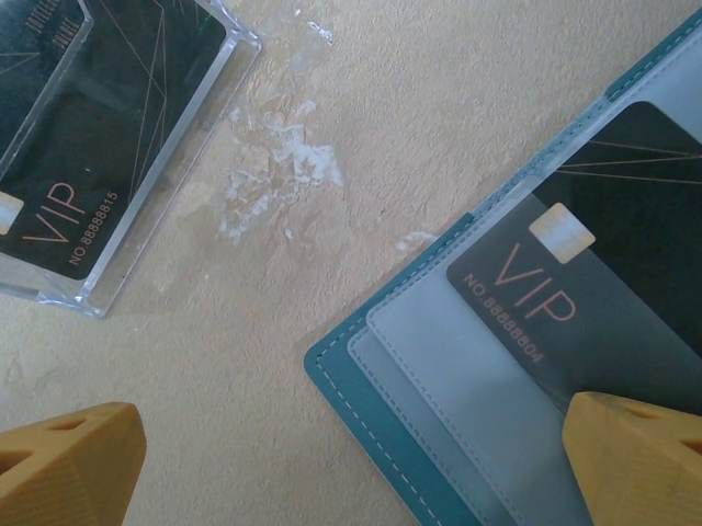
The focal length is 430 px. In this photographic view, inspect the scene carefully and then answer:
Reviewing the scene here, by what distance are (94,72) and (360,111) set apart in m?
0.073

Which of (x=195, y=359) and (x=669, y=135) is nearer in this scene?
(x=669, y=135)

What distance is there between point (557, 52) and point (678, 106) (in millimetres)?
33

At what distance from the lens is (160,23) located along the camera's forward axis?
119mm

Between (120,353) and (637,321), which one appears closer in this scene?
(637,321)

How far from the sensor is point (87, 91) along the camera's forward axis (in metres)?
0.113

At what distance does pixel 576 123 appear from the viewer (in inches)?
4.16

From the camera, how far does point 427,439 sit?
10.1 centimetres

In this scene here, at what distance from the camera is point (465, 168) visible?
0.377 ft

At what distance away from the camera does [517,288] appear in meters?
0.098

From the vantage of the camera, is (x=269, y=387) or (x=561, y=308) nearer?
(x=561, y=308)

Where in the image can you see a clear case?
(176,175)

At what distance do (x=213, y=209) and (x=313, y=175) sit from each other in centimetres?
3.4

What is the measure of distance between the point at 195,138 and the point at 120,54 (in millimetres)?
32

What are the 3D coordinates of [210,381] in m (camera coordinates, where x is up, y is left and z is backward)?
(-0.036, 0.040, -0.124)

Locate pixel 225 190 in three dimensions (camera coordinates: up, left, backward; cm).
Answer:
(2.2, 3.8, -13.4)

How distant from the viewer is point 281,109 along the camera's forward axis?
0.134 m

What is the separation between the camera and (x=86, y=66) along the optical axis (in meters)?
0.111
